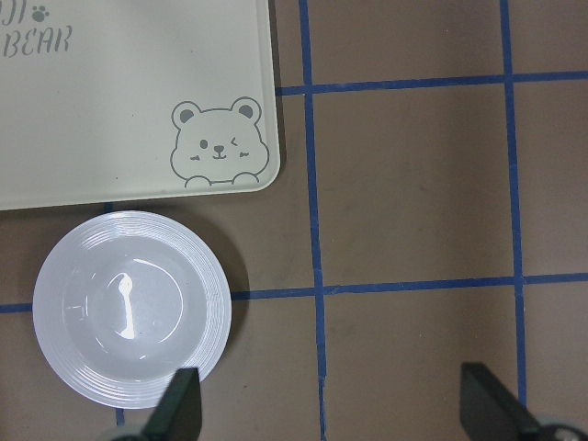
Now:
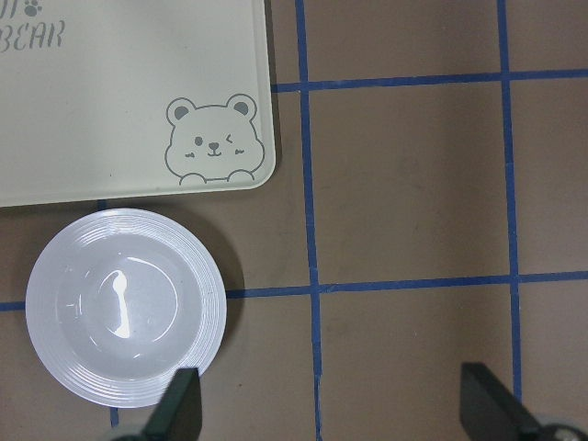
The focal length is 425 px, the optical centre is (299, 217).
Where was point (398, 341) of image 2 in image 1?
[402, 342]
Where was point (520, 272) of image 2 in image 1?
[524, 273]
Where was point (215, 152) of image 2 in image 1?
[220, 155]
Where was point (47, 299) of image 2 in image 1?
[54, 301]
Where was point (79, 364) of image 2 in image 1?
[85, 365]
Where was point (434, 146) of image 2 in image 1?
[437, 148]
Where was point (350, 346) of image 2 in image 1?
[354, 348]
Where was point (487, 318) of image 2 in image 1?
[491, 319]
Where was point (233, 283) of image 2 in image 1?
[238, 285]
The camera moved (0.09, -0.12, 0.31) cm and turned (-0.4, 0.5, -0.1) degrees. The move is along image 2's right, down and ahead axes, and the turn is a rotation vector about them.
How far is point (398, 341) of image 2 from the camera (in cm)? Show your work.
Match in image 1: (402, 342)
Lens distortion: small
Corrected for the turn = (402, 342) rotated by (0.4, -0.5, 0.1) degrees = (398, 339)
Disparity in y = 339 - 341 = -2 px, too small to triangulate
Depth ≈ 50.7 cm
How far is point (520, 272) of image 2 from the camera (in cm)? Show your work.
Match in image 1: (524, 273)
Lens distortion: small
Corrected for the turn = (524, 273) rotated by (0.4, -0.5, 0.1) degrees = (519, 270)
Disparity in y = 270 - 272 = -2 px, too small to triangulate
Depth ≈ 50.6 cm
